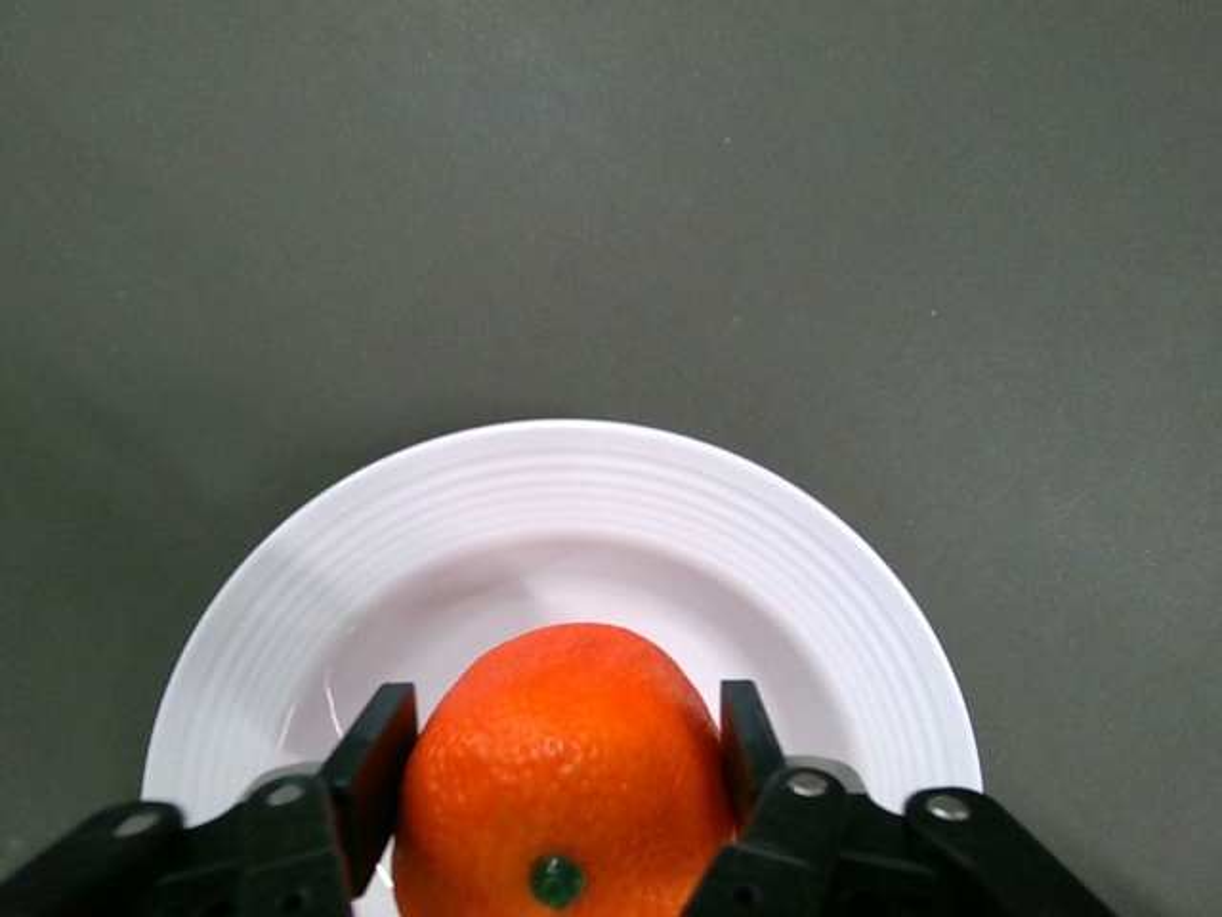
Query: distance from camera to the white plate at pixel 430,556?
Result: 19.3 centimetres.
